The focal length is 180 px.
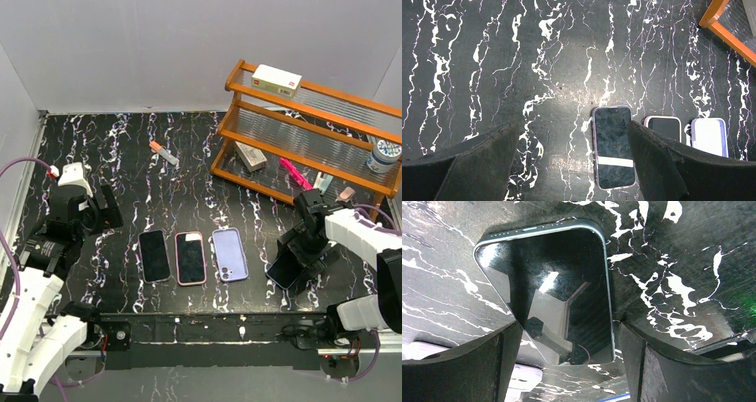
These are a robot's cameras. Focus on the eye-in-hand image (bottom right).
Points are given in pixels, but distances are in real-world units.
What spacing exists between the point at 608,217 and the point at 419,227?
9.8 centimetres

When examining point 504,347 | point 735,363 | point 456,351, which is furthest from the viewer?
point 504,347

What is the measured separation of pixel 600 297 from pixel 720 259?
0.227 feet

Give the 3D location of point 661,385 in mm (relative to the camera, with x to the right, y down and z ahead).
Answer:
(35, 35, 76)

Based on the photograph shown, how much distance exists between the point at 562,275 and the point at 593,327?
0.054 meters

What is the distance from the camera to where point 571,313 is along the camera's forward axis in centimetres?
13.0

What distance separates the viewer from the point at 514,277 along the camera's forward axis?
0.108m

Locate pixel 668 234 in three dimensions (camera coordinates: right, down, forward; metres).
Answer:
(0.044, -0.034, 0.089)

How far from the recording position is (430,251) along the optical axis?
0.344 ft

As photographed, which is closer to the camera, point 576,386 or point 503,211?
point 503,211

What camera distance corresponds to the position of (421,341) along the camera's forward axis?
19.3 centimetres

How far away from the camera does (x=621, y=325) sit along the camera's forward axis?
0.467 ft

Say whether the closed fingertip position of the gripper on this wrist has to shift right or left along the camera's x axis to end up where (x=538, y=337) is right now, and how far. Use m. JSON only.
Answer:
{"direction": "left", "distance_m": 0.027}

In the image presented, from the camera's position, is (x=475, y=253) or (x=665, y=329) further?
(x=665, y=329)

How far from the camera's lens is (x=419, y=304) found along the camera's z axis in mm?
144

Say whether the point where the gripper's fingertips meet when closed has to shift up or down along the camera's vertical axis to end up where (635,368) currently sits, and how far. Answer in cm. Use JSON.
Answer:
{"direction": "down", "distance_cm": 2.1}

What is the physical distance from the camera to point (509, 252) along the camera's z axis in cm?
9.5

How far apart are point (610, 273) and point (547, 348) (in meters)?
0.098

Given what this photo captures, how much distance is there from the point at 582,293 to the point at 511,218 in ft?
0.183

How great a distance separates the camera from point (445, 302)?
14.0 cm

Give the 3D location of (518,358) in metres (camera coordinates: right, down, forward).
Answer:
(-0.071, 0.064, 0.212)

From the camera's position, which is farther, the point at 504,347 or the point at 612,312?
the point at 612,312

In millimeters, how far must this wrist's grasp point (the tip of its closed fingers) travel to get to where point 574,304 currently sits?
32

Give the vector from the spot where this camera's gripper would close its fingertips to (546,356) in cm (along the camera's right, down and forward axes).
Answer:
(-2.6, 3.7, 3.7)

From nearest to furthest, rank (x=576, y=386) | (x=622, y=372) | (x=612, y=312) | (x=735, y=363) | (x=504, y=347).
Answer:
1. (x=735, y=363)
2. (x=504, y=347)
3. (x=612, y=312)
4. (x=622, y=372)
5. (x=576, y=386)

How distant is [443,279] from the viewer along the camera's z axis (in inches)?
4.79

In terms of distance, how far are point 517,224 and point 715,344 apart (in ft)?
0.634
